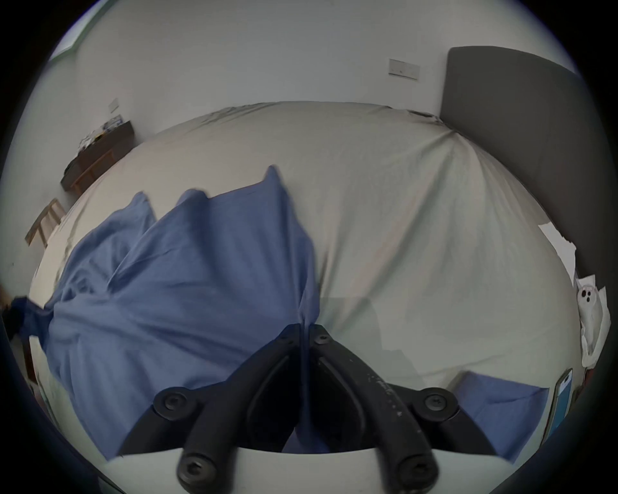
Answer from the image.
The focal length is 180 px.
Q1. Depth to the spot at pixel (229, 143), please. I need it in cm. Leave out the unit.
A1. 35.0

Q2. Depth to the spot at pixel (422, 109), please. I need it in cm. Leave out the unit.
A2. 71.9

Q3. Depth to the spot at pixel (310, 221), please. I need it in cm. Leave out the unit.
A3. 17.3

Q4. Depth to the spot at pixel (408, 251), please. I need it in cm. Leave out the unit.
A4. 14.8

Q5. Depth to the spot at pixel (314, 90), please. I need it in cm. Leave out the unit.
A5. 75.6

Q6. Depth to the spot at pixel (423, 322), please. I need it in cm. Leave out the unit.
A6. 11.3

